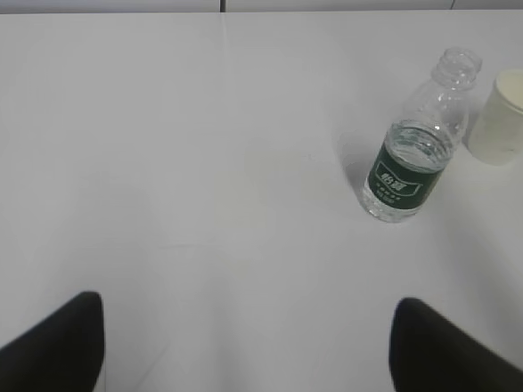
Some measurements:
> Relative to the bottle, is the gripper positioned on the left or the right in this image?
left
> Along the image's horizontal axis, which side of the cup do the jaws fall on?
left
